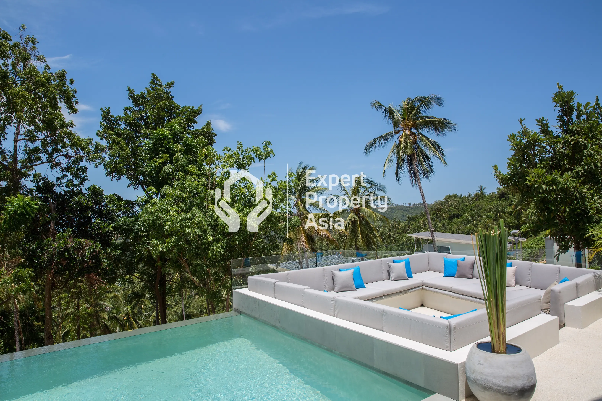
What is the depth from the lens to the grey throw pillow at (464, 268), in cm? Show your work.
Opposite edges: (454, 277), (474, 260)
Physical span parallel to the image plane ~ 41.6 cm
Span in the image = sqrt((474 - 454)**2 + (277 - 260)**2) = 26 px
Focal length ~ 350 px
Depth = focal length * physical span / span in the image = 350 * 41.6 / 26 = 560.0 cm
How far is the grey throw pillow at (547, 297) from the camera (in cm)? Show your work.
Opposite edges: (556, 280), (546, 313)
Physical span parallel to the image plane ~ 39.6 cm
Span in the image = sqrt((556 - 546)**2 + (313 - 280)**2) = 34 px
Depth = focal length * physical span / span in the image = 350 * 39.6 / 34 = 407.6 cm
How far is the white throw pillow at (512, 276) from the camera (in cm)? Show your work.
Opposite edges: (511, 266), (510, 286)
Physical span parallel to the image plane ~ 29.5 cm
Span in the image = sqrt((511 - 510)**2 + (286 - 266)**2) = 20 px
Depth = focal length * physical span / span in the image = 350 * 29.5 / 20 = 516.2 cm
